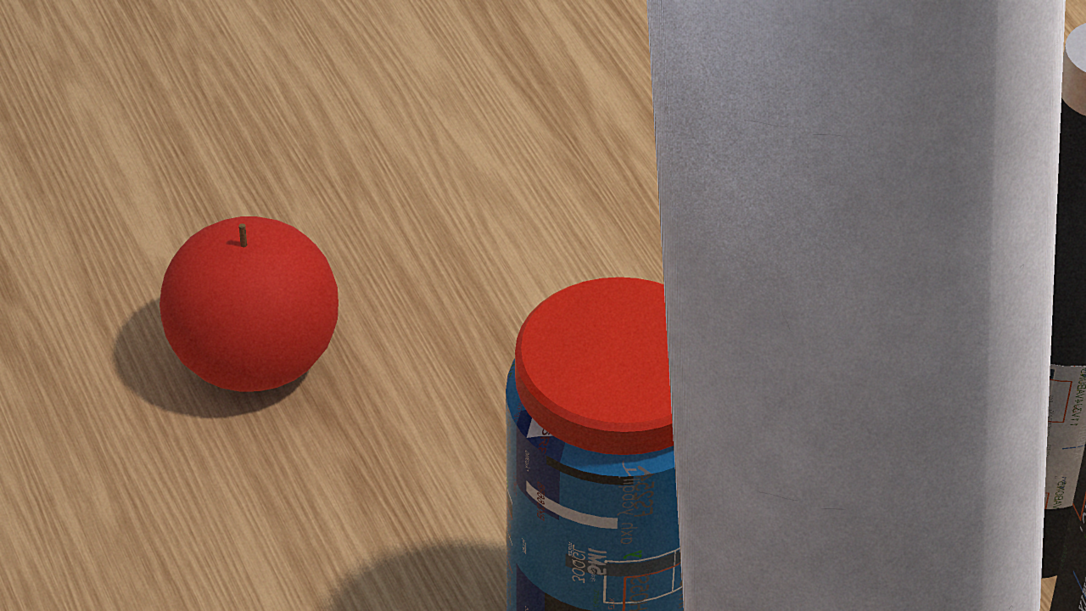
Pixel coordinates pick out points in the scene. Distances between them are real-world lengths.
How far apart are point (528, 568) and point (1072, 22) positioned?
0.451 meters

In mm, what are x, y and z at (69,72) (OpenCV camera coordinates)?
(-208, -103, 1252)

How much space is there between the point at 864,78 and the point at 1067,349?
54.5 centimetres

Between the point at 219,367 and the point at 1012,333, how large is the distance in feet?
2.088

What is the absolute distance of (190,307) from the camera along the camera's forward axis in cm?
108.0

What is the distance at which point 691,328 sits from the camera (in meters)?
0.492

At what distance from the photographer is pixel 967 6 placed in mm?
436

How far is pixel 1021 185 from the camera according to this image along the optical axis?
1.527 ft

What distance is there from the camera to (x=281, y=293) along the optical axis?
3.536 ft

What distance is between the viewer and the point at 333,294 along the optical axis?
109.9cm

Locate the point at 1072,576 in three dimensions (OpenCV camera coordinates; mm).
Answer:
(171, 87, 917)

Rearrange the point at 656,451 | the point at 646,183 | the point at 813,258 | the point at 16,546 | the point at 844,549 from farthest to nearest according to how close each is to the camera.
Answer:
the point at 646,183 > the point at 16,546 > the point at 656,451 > the point at 844,549 > the point at 813,258

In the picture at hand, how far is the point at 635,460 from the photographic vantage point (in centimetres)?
91.3

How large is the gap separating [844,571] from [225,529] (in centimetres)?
59.4

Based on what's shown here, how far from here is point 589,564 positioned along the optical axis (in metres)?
0.947

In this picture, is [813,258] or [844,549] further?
[844,549]

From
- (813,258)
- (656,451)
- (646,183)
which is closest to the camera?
(813,258)

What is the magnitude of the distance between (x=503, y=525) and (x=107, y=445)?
0.158m

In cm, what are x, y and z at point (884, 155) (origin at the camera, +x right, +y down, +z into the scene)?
(5.4, -2.4, 44.8)

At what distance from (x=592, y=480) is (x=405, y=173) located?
0.321m

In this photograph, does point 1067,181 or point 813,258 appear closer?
point 813,258

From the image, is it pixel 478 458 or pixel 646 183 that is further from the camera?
pixel 646 183

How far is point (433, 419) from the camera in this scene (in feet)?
3.639
